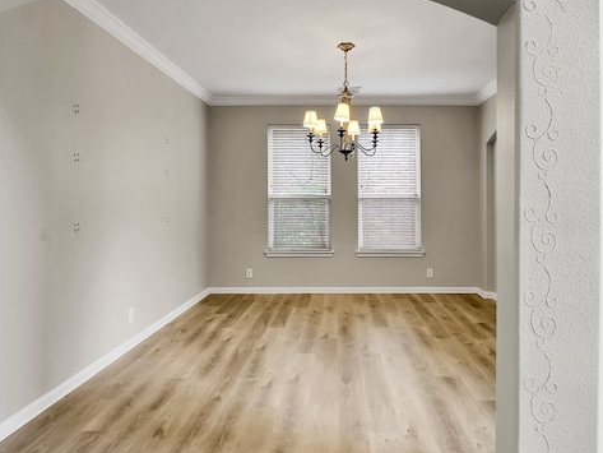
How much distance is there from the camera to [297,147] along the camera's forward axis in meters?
6.27

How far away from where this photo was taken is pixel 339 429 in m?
2.54

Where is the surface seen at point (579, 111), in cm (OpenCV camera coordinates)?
(103, -42, 155)

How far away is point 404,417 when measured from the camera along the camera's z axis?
2.64 m

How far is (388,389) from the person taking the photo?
3.04m

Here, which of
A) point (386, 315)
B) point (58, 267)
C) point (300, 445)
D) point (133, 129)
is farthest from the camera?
point (386, 315)

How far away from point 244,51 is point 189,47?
50cm

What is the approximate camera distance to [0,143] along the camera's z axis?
8.47 feet

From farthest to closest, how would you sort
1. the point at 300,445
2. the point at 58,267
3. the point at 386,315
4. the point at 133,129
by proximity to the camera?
the point at 386,315 → the point at 133,129 → the point at 58,267 → the point at 300,445

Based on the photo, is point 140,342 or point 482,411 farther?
point 140,342

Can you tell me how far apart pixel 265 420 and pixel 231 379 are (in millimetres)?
711

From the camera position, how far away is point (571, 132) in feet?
5.12

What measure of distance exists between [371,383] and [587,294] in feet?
6.11

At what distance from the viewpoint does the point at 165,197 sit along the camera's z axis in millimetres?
4825

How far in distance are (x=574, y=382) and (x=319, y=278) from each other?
481 cm

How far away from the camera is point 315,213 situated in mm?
6330

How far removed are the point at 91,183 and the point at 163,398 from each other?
163 cm

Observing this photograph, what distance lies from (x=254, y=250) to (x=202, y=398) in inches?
136

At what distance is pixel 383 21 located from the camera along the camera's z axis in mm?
3440

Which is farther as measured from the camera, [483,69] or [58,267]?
[483,69]

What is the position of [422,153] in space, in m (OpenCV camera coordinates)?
(1.70, -1.02, 6.10)

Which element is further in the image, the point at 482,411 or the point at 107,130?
the point at 107,130

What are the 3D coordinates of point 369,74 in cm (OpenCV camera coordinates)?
(77, -172, 495)
